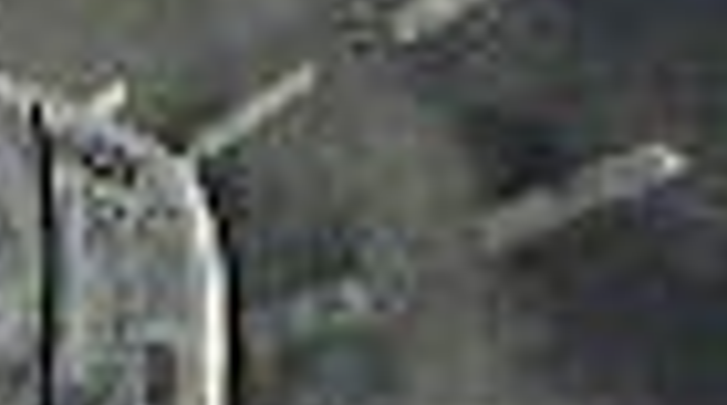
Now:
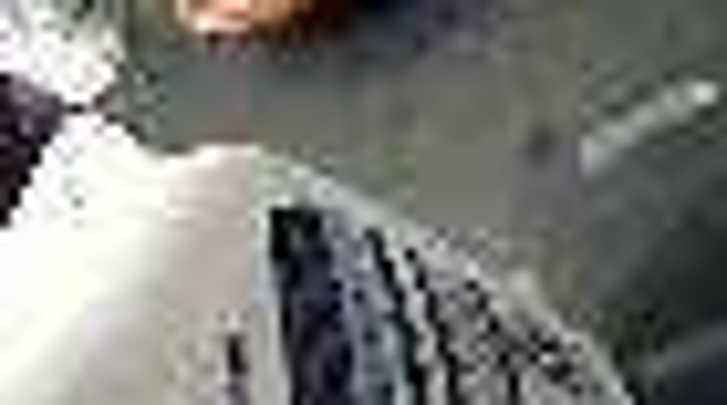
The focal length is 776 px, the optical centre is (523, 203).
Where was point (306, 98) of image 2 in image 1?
out of view
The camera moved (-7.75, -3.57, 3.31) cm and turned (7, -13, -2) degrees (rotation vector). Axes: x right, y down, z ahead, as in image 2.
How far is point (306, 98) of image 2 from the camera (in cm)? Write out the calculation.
Same point in image 1: out of view, so can't triangulate
Depth by eye ≈ 35.3 cm
